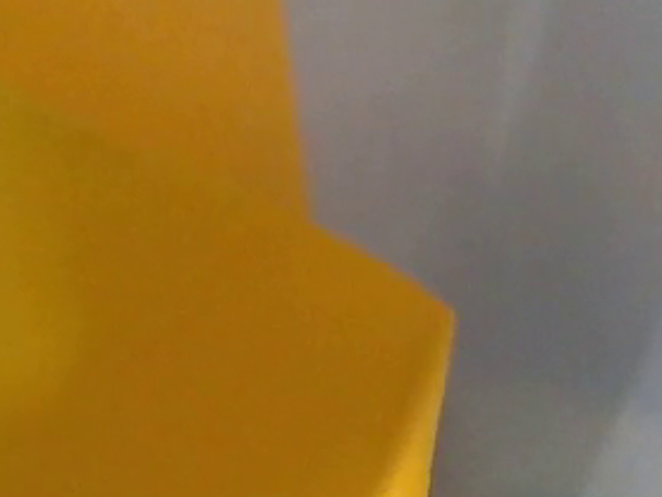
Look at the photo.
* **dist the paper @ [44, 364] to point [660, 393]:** 13.7 centimeters.
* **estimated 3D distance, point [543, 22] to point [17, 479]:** 9.6 centimeters.
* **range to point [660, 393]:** 18.3 centimeters.
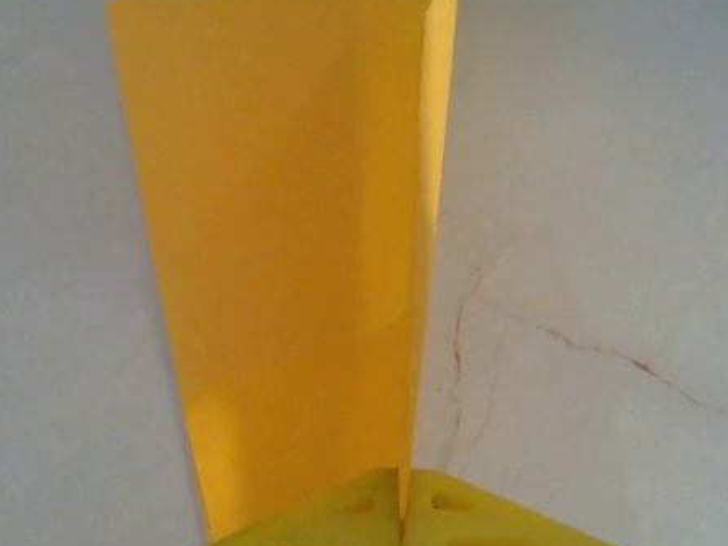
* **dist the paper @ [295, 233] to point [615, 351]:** 6.6 centimeters.
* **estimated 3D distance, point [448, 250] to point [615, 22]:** 7.9 centimeters.
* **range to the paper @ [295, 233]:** 12.9 centimeters.
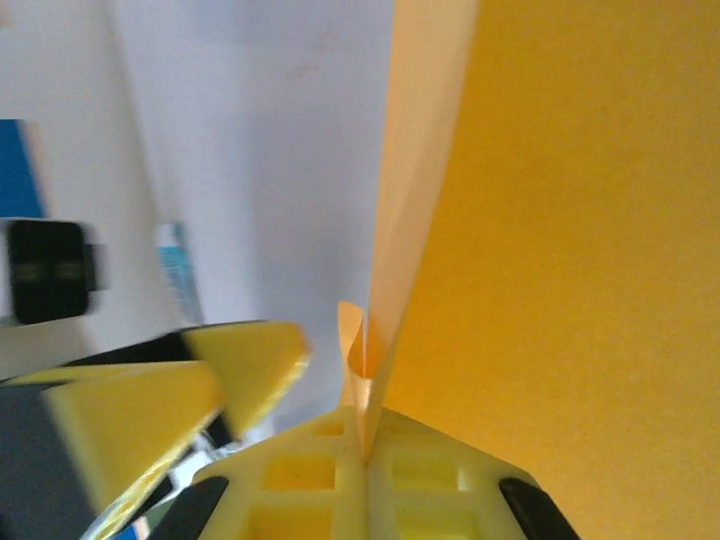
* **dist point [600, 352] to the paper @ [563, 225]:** 4.6 centimeters.
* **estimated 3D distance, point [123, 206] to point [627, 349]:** 66.5 centimeters.
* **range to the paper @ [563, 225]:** 14.8 centimeters.
